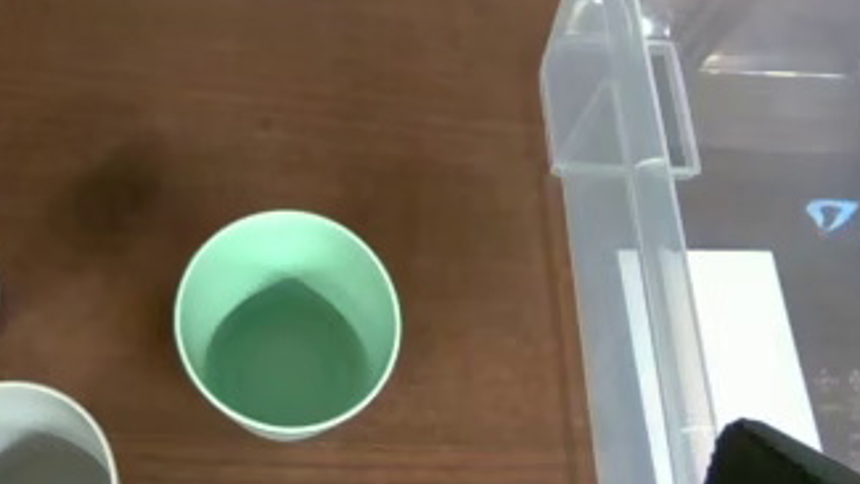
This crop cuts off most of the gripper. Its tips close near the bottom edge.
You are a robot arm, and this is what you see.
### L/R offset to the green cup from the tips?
left by 0.6 cm

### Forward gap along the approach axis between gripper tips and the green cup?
around 22.9 cm

